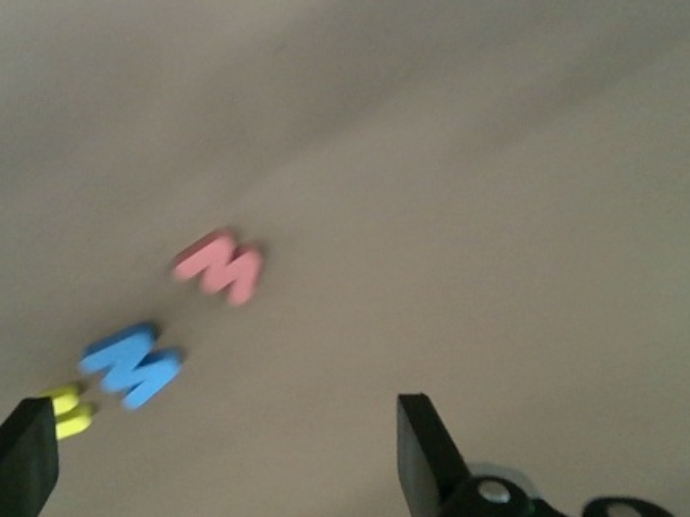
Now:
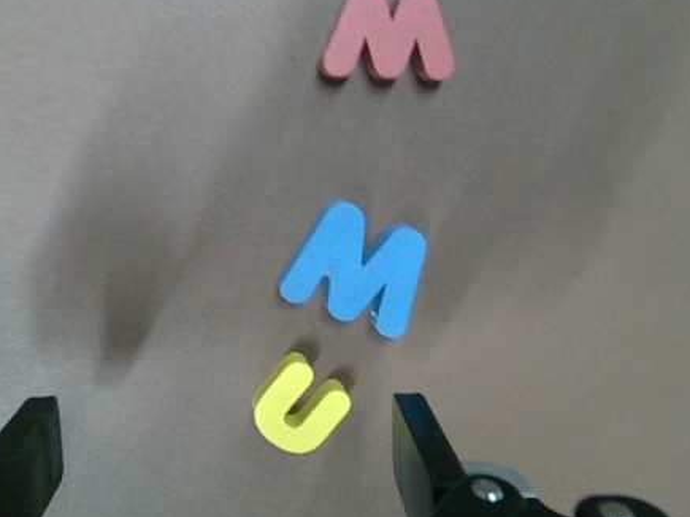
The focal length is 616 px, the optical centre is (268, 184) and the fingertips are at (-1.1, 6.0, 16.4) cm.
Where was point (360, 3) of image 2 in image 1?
[212, 250]
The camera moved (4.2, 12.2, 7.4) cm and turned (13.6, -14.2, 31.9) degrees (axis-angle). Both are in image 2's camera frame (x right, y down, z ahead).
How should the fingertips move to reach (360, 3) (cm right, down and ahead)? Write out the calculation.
In image 1: (212, 250)
Lens distortion: small
Corrected for the turn = (212, 250) rotated by (-13.6, 14.2, -31.9) degrees = (449, 378)
Disparity in y = 378 - 3 = 375 px
Pixels from centre = 378 - 184 = 194 px
Depth = (focal length * move down - pixels from centre * move ahead) / disparity = (616 * 12.2 - 194 * 7.4) / 375 = (7515.2 - 1435.6) / 375 = 6079.6 / 375 = 16.2 cm
Right of the camera = (x - centre x) * depth / focal length = (360 - 268) * 16.2 / 616 = 2.4 cm
Down from the camera = (y - centre y) * depth / focal length = (3 - 184) * 16.2 / 616 = -4.8 cm
From the fingertips = (right, down, depth) - fingertips = (2.4, -4.8, 16.2) - (-1.1, 6.0, 16.4) = (3.5, -10.8, -0.2) cm
Between the fingers? no
